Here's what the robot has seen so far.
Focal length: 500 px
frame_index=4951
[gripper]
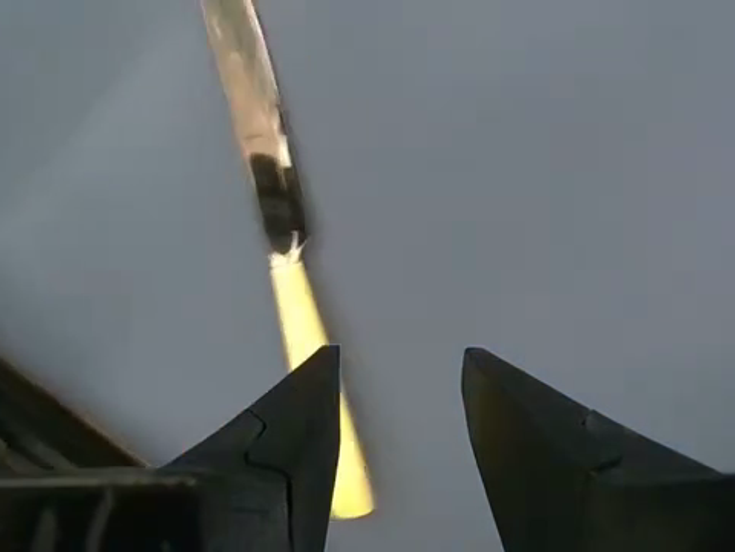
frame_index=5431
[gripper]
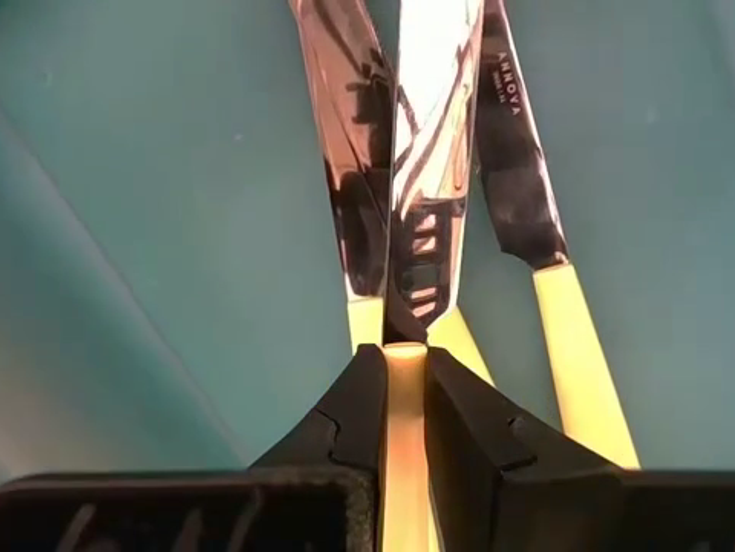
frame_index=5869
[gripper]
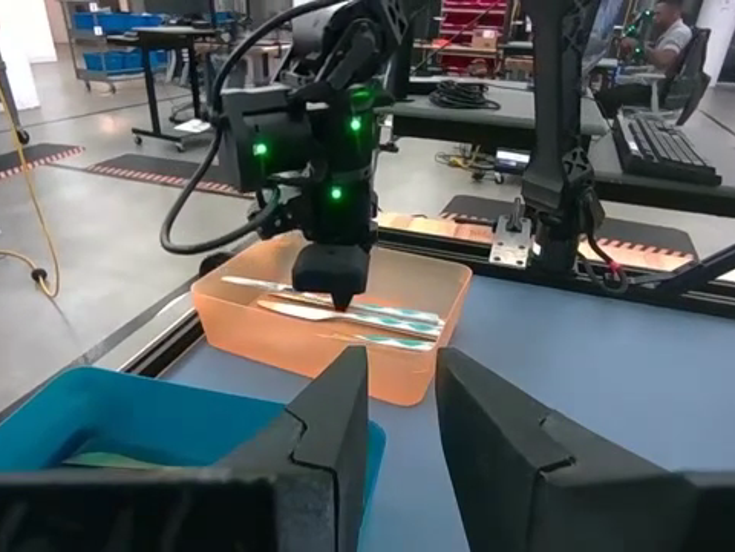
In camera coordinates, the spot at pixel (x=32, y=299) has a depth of 228.9 centimeters.
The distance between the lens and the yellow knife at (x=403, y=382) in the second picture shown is 9.7 centimeters.
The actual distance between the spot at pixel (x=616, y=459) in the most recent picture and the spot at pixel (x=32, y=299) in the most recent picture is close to 274.9 centimeters.
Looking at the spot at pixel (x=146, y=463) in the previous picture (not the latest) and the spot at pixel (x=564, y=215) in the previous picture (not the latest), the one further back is the spot at pixel (x=146, y=463) in the previous picture (not the latest).
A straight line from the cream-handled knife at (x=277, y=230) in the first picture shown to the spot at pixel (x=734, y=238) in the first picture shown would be 15.4 centimeters long.
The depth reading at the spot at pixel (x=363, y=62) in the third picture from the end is 15.6 centimeters.
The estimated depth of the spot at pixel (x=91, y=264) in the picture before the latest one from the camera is 15.5 centimeters.
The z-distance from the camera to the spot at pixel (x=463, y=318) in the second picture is 14.1 centimeters.
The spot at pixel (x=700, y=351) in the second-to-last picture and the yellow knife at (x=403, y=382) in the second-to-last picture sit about 9.5 centimeters from each other.
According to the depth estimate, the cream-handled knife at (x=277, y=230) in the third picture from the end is 17.2 centimeters from the camera.
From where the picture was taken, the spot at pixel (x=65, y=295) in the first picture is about 19.3 centimeters away.
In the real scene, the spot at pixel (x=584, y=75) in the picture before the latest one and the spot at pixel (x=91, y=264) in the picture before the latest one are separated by 15.0 centimeters, point to point.
